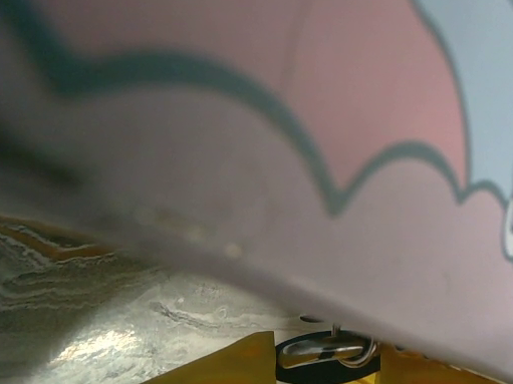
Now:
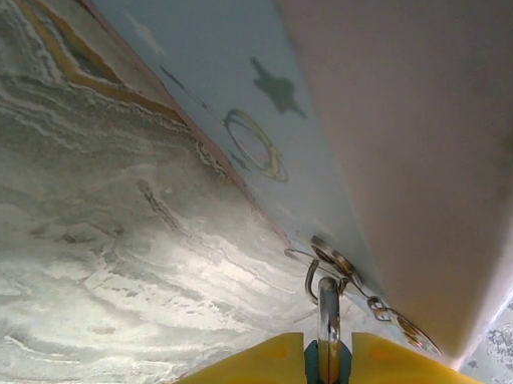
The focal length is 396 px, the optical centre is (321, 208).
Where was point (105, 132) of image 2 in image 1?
[104, 282]
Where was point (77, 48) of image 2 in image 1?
[52, 234]
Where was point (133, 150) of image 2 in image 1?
[134, 284]
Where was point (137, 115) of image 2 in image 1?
[124, 257]
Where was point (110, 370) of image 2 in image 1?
out of view
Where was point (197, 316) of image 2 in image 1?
out of view
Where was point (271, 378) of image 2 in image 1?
on the gripper
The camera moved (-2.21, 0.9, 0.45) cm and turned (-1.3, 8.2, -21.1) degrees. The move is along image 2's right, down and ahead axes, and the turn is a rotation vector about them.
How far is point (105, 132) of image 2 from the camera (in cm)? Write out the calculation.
Same point in image 1: (104, 282)
Lens distortion: small
With the camera's turn undone = (104, 282) rotated by (1.3, -8.2, 21.1) degrees = (13, 178)
Disparity in x = 13 − 105 = -92 px
Pixels from centre = 13 − 321 = -308 px
Depth = (focal length × move right − pixels from centre × move ahead) / disparity = (396 × (-2.21) − (-308) × 0.45) / (-92) = (-875.16 − (-138.6)) / (-92) = -736.56 / (-92) = 8.0 cm
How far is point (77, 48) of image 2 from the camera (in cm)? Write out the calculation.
Same point in image 1: (52, 234)
Lens distortion: small
With the camera's turn undone = (52, 234) rotated by (1.3, -8.2, 21.1) degrees = (-28, 106)
Disparity in x = -28 − 77 = -105 px
Pixels from centre = -28 − 321 = -349 px
Depth = (focal length × move right − pixels from centre × move ahead) / disparity = (396 × (-2.21) − (-349) × 0.45) / (-105) = (-875.16 − (-157.05)) / (-105) = -718.11 / (-105) = 6.8 cm
